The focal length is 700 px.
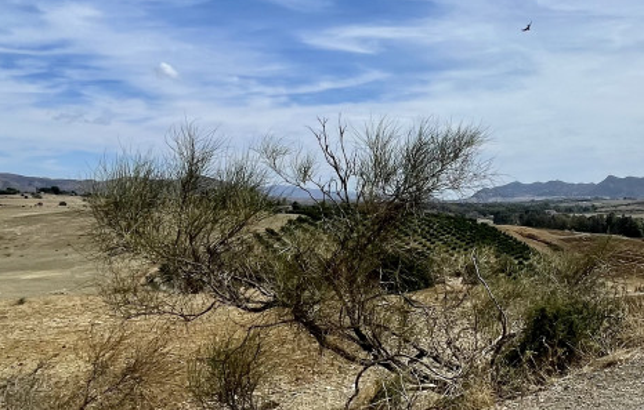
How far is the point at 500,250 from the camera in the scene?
48.3 feet

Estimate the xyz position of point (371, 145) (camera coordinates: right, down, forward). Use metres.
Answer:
(0.78, -0.85, 10.47)

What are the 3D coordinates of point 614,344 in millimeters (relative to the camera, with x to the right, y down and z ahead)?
(4303, 2087, 9685)

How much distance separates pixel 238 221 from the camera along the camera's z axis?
12.2 meters

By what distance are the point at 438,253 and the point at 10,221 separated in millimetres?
59860

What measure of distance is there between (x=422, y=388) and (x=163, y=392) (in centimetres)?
635

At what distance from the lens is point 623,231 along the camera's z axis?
181ft

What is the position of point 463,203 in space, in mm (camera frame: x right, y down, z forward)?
(2399, -12, 11604)

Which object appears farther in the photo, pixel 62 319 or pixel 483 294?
pixel 62 319

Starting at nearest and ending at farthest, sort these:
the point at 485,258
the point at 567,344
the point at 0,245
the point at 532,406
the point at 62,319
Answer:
1. the point at 532,406
2. the point at 567,344
3. the point at 485,258
4. the point at 62,319
5. the point at 0,245

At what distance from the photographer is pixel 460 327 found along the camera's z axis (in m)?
11.1

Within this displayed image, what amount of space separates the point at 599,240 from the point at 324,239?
641cm

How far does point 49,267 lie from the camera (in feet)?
155

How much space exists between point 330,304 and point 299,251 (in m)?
0.97

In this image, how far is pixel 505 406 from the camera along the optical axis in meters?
7.25

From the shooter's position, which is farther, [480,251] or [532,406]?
[480,251]

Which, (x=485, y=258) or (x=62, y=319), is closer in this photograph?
(x=485, y=258)

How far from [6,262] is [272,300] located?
139ft

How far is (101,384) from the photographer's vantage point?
11.1m

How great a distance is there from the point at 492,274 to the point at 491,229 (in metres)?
12.5

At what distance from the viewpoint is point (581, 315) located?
10086 mm

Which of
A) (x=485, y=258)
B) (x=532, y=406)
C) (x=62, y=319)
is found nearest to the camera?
(x=532, y=406)

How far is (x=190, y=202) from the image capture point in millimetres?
13318
